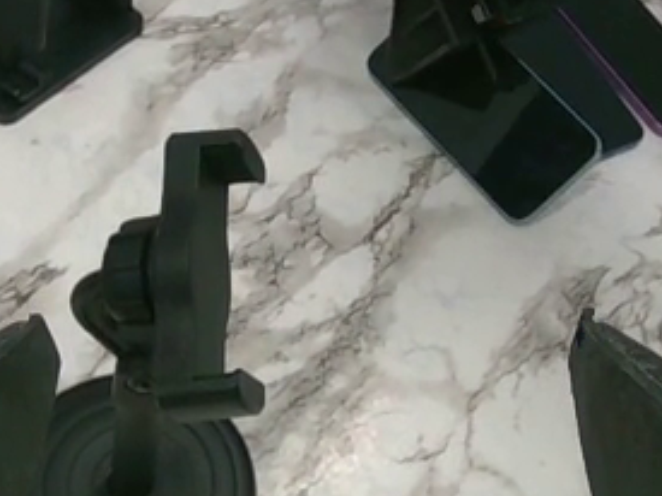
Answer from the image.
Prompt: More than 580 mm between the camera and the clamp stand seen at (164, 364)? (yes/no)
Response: no

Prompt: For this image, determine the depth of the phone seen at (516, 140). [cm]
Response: about 58.0 cm

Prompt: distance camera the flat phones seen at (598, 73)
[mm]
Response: about 634 mm

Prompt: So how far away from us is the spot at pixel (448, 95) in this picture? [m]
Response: about 0.582 m

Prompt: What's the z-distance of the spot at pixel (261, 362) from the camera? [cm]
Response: about 47.7 cm

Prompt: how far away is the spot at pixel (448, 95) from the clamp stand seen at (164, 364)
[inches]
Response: about 15.0 in

